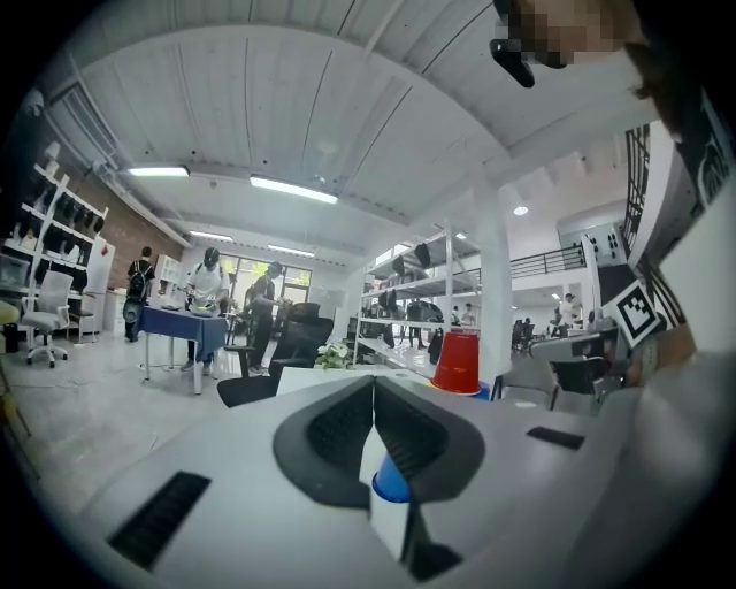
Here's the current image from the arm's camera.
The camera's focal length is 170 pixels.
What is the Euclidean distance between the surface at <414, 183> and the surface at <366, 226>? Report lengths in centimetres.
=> Looks like 148.4 centimetres.
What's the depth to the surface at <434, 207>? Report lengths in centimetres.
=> Its depth is about 241.2 centimetres.
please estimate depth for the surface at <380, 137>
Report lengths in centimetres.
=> 153.4 centimetres or so.
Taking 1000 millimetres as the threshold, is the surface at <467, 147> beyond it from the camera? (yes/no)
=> yes
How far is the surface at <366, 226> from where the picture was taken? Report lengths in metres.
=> 3.487 metres or so.
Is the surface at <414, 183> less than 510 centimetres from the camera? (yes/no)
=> yes
